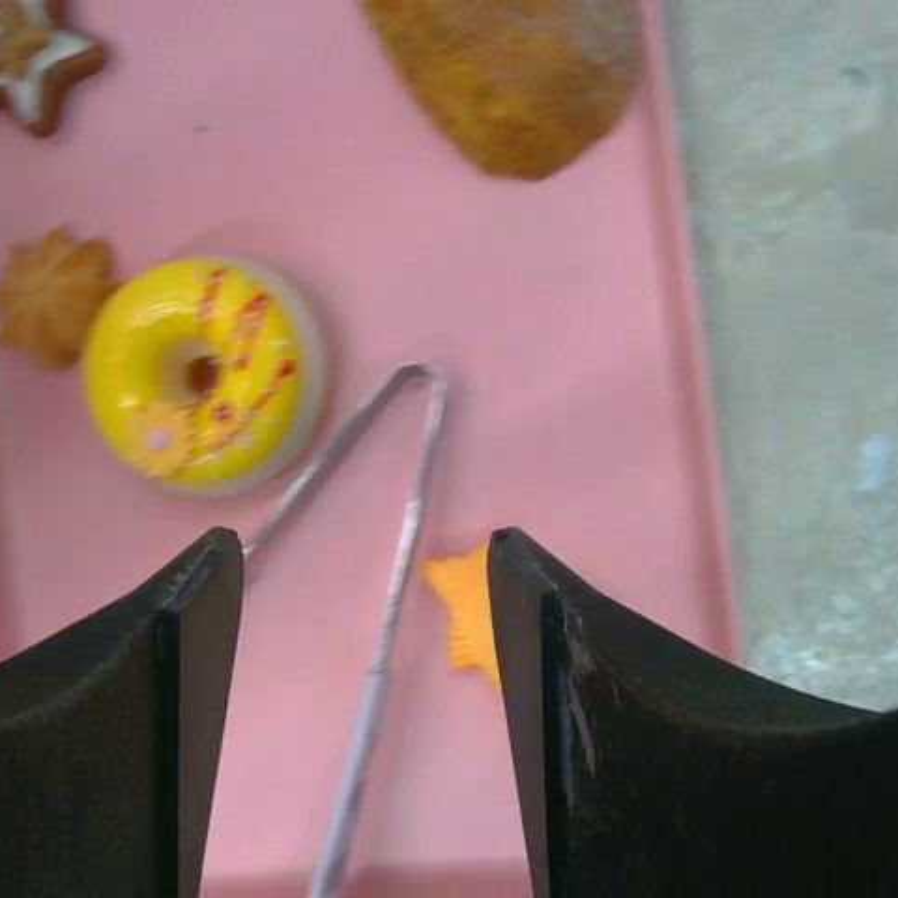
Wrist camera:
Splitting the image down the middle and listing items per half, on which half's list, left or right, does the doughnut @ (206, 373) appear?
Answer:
left
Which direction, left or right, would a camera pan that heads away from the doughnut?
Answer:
right
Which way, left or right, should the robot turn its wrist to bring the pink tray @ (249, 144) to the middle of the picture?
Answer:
left
